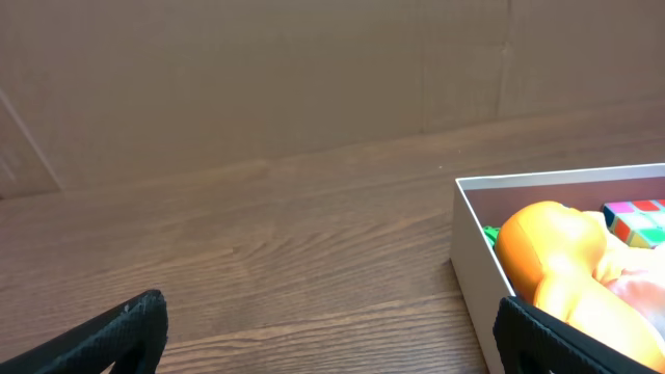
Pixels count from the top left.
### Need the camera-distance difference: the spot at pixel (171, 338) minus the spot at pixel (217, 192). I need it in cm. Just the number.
-22.3

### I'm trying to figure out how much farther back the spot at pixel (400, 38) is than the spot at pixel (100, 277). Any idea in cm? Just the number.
15.4

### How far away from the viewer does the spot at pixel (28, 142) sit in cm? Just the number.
54.3

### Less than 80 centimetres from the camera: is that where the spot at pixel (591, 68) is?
yep

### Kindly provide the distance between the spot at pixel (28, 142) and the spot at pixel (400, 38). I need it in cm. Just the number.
62.4

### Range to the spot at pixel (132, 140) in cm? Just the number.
56.0

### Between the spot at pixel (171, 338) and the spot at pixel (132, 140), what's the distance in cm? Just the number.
38.8

